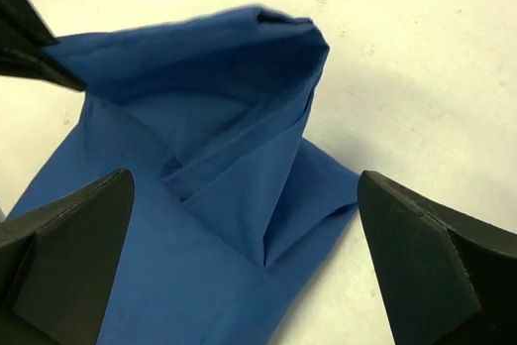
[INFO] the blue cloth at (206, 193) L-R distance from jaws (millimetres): left: 27
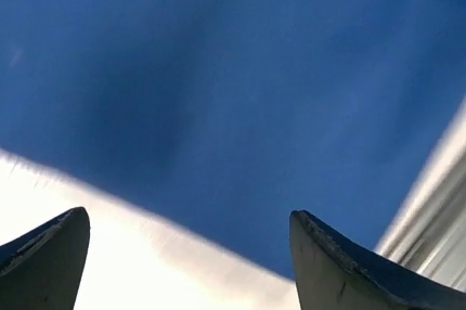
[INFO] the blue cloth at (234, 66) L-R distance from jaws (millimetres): right: 21
